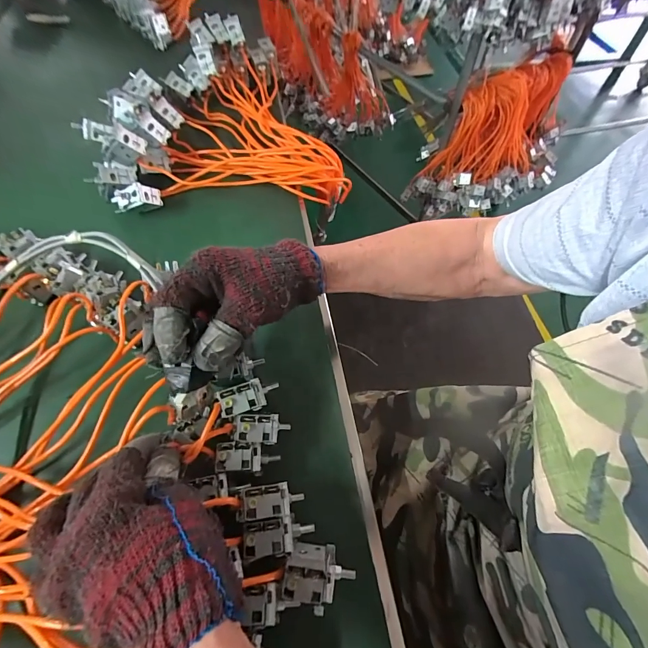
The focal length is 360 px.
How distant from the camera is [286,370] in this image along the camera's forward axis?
0.380 metres

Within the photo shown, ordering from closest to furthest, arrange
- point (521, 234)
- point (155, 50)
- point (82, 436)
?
point (521, 234) < point (82, 436) < point (155, 50)

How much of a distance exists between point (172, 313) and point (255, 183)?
329 millimetres

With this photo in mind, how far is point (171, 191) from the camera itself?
511mm

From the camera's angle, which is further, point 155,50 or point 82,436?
point 155,50

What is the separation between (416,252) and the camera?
34.8cm

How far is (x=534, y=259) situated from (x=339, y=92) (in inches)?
47.82

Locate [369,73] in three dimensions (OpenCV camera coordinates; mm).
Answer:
(153, -852, 1213)

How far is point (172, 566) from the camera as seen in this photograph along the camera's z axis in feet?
0.670

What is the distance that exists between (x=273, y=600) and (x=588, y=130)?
6.785 feet

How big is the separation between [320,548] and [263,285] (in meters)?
0.224

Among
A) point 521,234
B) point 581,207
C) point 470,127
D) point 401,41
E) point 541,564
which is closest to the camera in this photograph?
point 541,564

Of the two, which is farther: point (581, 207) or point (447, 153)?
point (447, 153)

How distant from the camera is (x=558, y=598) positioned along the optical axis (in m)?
0.196

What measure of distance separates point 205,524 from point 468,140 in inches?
44.84

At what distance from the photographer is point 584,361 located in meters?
0.190

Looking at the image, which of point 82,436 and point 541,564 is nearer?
point 541,564

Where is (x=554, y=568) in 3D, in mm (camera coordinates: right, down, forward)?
(131, 140, 202)

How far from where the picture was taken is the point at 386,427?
1.455 ft

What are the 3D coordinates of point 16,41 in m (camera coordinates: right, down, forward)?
(-0.650, -0.595, 0.756)

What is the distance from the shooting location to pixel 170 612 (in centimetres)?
19.1

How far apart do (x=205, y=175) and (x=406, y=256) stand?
13.77 inches

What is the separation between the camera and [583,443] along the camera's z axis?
186 millimetres
